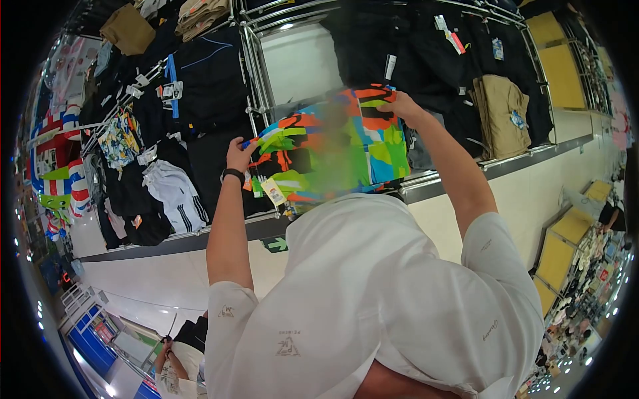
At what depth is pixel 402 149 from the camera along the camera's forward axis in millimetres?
550

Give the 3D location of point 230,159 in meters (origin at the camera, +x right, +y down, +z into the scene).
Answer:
(-0.264, -0.095, 0.511)

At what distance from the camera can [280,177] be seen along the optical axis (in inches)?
23.44

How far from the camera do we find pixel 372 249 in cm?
27.8

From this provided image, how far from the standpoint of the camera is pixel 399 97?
0.470 m

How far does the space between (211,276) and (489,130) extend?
3.398 feet

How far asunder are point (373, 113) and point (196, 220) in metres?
0.778

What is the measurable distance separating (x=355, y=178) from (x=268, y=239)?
1306 millimetres

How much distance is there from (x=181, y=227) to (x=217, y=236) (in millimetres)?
585

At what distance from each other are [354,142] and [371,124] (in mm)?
71

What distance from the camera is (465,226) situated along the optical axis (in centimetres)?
30.9

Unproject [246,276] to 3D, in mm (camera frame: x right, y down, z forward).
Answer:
(-155, 157, 348)

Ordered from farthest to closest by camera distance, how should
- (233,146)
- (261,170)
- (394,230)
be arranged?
(261,170) > (233,146) > (394,230)

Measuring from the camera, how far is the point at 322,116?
0.558 metres

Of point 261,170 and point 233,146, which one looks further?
point 261,170

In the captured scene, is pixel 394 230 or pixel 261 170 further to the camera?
pixel 261 170

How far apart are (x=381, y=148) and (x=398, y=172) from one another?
84 millimetres

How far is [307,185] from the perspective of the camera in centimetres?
63.0

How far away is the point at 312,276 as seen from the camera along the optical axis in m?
0.260

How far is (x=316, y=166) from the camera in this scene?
617mm

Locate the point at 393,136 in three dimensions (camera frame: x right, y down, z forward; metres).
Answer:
(0.184, -0.160, 0.536)

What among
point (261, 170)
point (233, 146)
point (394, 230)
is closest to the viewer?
point (394, 230)
